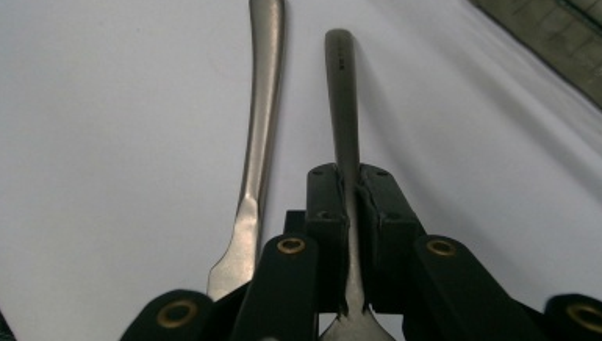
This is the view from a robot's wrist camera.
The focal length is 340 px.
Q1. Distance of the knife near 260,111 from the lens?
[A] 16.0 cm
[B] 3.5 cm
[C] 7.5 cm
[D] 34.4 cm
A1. A

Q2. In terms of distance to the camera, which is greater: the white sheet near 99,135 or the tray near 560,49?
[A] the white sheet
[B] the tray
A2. A

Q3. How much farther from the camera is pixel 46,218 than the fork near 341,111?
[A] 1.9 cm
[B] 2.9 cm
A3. B

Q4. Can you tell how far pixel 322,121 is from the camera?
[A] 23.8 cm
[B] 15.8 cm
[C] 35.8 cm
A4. B

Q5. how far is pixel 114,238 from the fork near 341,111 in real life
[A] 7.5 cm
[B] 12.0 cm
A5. B

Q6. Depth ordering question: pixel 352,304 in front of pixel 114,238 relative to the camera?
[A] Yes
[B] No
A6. A

